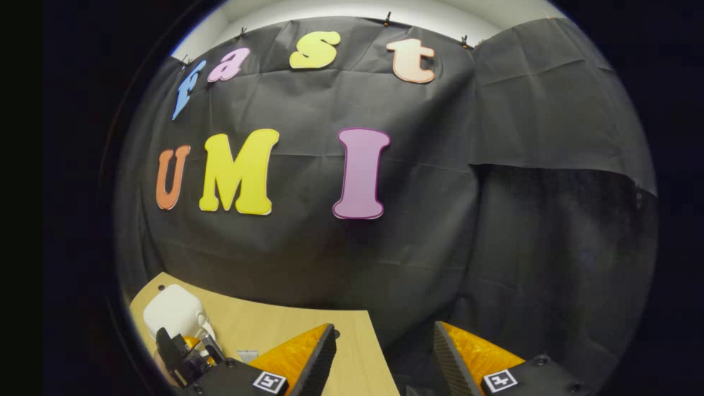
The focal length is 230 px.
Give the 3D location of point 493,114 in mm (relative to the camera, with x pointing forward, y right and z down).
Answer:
(686, 483, -373)

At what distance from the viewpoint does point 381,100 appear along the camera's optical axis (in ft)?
2.474

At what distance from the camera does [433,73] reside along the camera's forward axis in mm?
770

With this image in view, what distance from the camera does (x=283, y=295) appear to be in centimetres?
73.7

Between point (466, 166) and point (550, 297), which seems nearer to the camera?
point (550, 297)

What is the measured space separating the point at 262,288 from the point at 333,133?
25.19 inches

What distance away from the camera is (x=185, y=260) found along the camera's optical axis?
0.686 metres

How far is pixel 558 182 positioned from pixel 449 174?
0.393m

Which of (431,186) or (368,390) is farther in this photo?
(431,186)

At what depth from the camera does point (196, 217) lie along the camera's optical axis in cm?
69.3

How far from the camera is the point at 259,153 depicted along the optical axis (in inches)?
28.15

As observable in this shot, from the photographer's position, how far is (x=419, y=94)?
76.3 centimetres

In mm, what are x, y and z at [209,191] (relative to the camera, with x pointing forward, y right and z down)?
(698, -490, -52)

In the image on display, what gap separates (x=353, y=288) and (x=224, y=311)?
499 mm

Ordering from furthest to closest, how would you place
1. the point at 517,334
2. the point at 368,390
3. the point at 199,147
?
the point at 199,147
the point at 517,334
the point at 368,390

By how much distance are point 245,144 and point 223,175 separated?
13.4 cm

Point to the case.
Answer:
(175, 310)

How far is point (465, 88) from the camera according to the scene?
79.4cm
